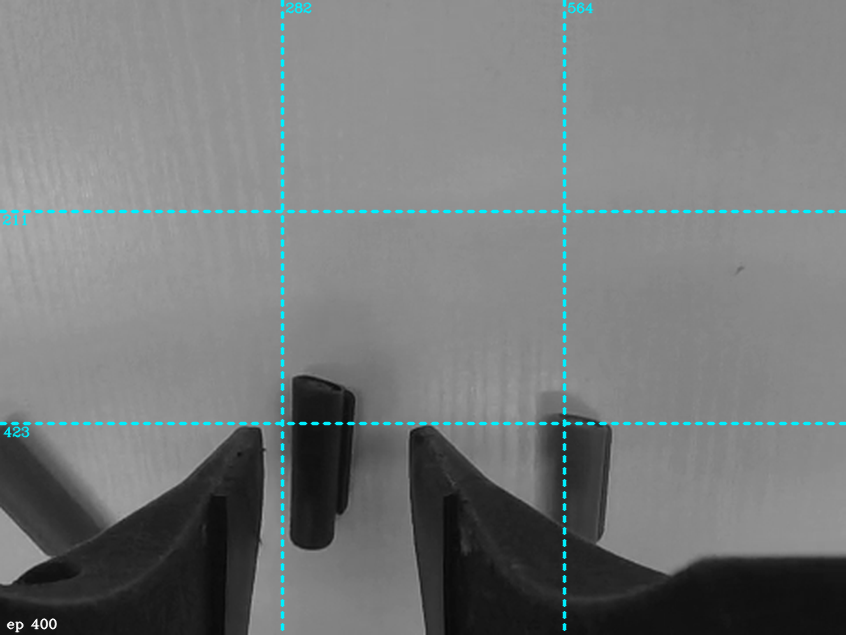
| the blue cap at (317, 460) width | 14 millimeters. |
